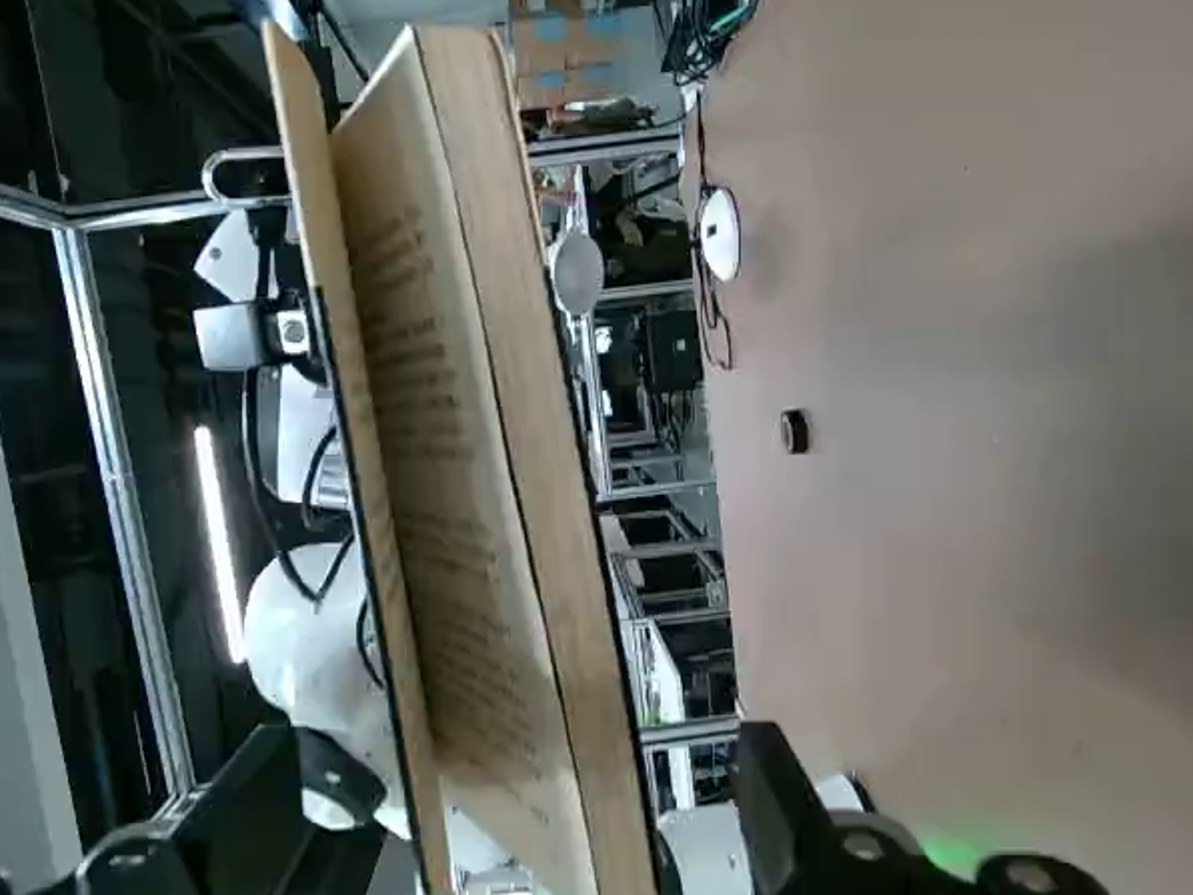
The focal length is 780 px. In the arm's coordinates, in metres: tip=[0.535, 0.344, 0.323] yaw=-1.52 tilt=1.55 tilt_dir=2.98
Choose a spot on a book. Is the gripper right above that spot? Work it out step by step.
Book: at (491, 595)
Where the gripper would land: right of the picture
Gap right in the picture ≈ -0.025 m
Gap up in the picture ≈ -0.026 m
Picture right, in the arm's axes = (cos(yaw), sin(yaw)) = (cos(-1.52), sin(-1.52)) = (0.051, -0.999)
Picture up, in the arm's axes = (-sin(yaw), cos(yaw)) = (0.999, 0.051)
Move = gap right × picture right + gap up × picture up = -0.025 × (0.051, -0.999) + (-0.026) × (0.999, 0.051) = (-0.027, 0.024) m
Target = tip + move = (0.535, 0.344) + (-0.027, 0.024) = (0.508, 0.368) m
Distance to move = √((-0.027)² + 0.024²) = 0.036 m
Lined up (within 0.02 m)? 0.036 ≥ 0.02, so no
